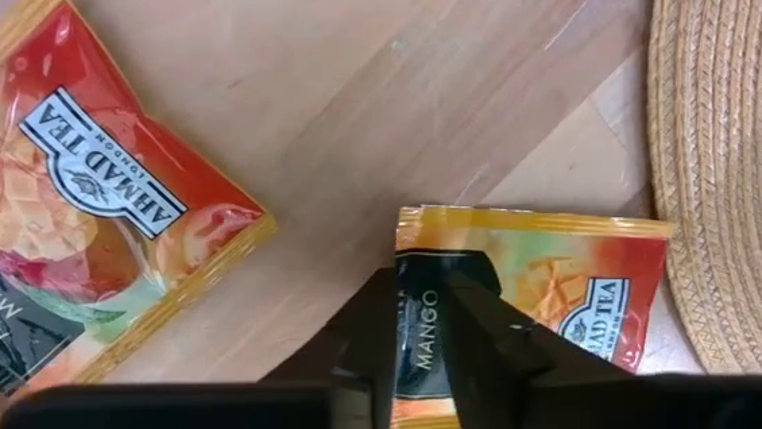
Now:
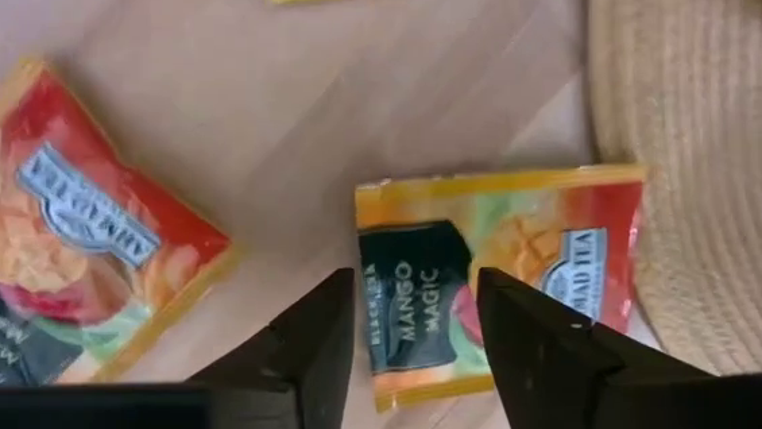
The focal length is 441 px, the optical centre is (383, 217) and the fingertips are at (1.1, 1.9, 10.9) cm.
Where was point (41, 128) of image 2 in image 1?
[54, 70]
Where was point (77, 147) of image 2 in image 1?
[96, 96]
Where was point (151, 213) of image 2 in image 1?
[177, 177]
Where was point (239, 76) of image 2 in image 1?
[281, 31]
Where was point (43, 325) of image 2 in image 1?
[40, 298]
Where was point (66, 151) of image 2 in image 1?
[83, 99]
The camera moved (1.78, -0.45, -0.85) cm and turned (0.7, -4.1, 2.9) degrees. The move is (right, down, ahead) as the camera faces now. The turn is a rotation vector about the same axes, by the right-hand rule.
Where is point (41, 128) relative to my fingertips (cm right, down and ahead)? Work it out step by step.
Match in image 1: (54, 70)
Lens distortion: small
Corrected for the turn = (54, 70) rotated by (-0.7, 4.1, -2.9) degrees = (95, 98)
Disparity in x = 95 - 41 = 54 px
Pixels from centre = 95 - 383 = -288 px
Depth = (focal length × move right - pixels from centre × move ahead) / disparity = (441 × 1.78 - (-288) × (-0.85)) / 54 = (784.98 - 244.8) / 54 = 540.18 / 54 = 10.0 cm
Right of the camera = (x - centre x) × depth / focal length = (41 - 383) × 10.0 / 441 = -7.8 cm
Down from the camera = (y - centre y) × depth / focal length = (128 - 217) × 10.0 / 441 = -2.0 cm
From the fingertips = (right, down, depth) - fingertips = (-7.8, -2.0, 10.0) - (1.1, 1.9, 10.9) = (-8.9, -3.9, -0.9) cm
If I closed now, would that point be between the fingertips? no
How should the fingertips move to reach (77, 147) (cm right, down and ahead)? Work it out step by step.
Match in image 1: (96, 96)
Lens distortion: small
Corrected for the turn = (96, 96) rotated by (-0.7, 4.1, -2.9) degrees = (134, 120)
Disparity in x = 134 - 77 = 57 px
Pixels from centre = 134 - 383 = -249 px
Depth = (focal length × move right - pixels from centre × move ahead) / disparity = (441 × 1.78 - (-249) × (-0.85)) / 57 = (784.98 - 211.65) / 57 = 573.33 / 57 = 10.1 cm
Right of the camera = (x - centre x) × depth / focal length = (77 - 383) × 10.1 / 441 = -7.0 cm
Down from the camera = (y - centre y) × depth / focal length = (147 - 217) × 10.1 / 441 = -1.6 cm
From the fingertips = (right, down, depth) - fingertips = (-7.0, -1.6, 10.1) - (1.1, 1.9, 10.9) = (-8.1, -3.5, -0.8) cm
If I closed now, would that point be between the fingertips? no
